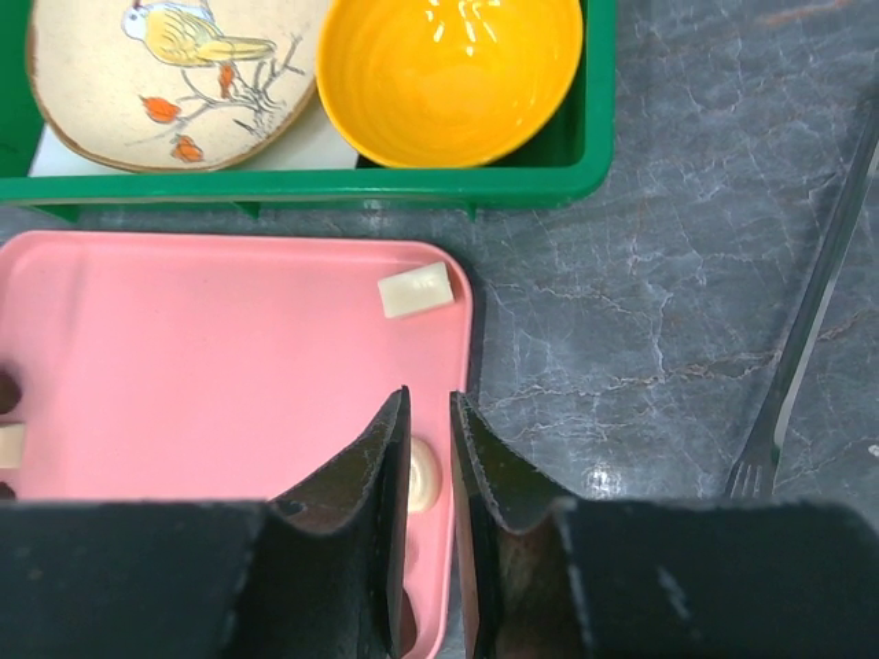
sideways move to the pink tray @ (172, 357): left by 15.2 cm
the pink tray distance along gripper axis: 11.0 cm
